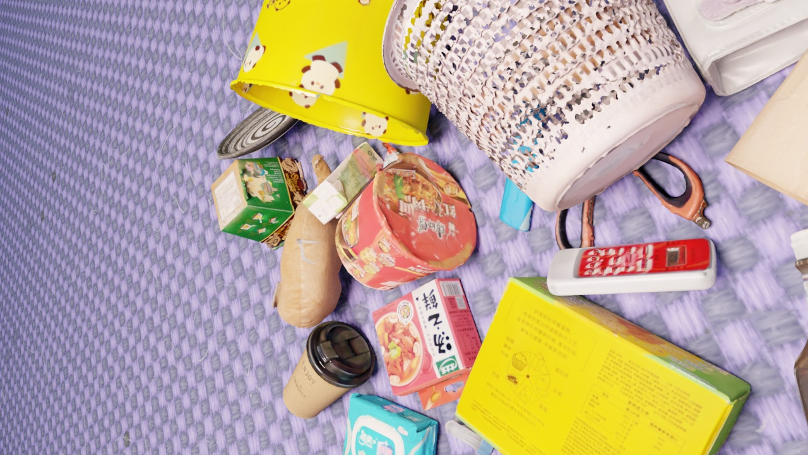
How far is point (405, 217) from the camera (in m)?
0.597
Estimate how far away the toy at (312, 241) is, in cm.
74.9
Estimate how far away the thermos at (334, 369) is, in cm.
75.3
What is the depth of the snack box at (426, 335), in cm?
66.1
